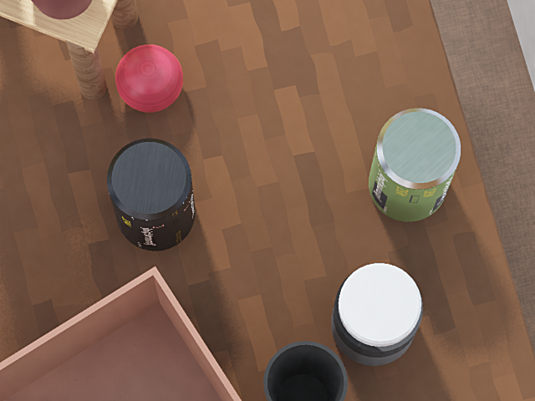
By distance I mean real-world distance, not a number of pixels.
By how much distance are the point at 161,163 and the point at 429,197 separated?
0.216 metres

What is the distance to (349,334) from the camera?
1.583 meters

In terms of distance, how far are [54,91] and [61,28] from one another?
5.68 inches

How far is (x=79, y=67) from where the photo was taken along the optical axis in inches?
63.93

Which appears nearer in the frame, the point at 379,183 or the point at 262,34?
the point at 379,183

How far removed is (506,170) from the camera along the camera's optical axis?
2656 millimetres

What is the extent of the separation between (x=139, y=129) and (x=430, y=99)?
0.249 m

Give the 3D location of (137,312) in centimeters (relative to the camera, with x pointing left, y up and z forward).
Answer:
(10.6, -9.1, 164.6)

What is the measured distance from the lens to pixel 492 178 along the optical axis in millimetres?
2653

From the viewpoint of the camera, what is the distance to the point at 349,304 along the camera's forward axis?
61.86 inches

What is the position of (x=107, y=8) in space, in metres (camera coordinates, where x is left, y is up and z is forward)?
(0.125, 0.150, 1.580)

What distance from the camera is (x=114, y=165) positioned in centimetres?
157.2

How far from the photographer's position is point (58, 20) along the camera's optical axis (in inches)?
62.11

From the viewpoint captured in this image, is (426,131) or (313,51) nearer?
(426,131)

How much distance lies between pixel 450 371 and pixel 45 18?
438 mm

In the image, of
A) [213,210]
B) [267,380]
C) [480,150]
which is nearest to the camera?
[267,380]

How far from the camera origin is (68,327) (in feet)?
5.070
